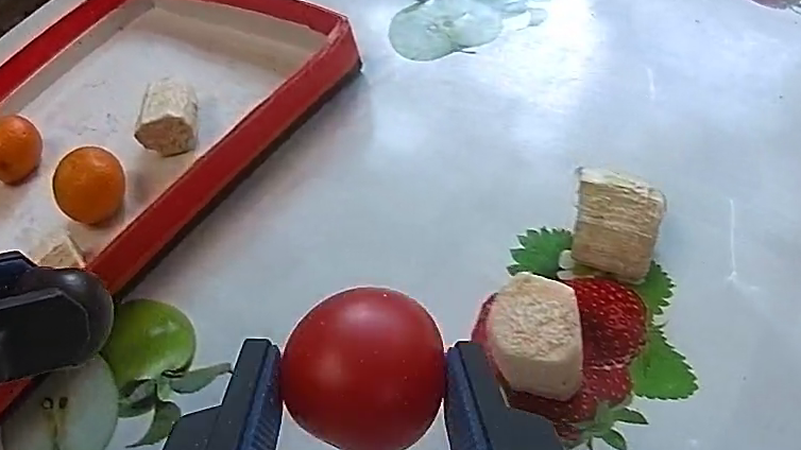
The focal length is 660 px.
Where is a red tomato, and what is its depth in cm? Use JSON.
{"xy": [363, 371], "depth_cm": 11.3}
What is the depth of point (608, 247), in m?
0.196
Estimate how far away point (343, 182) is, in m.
0.273
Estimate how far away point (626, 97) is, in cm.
26.8
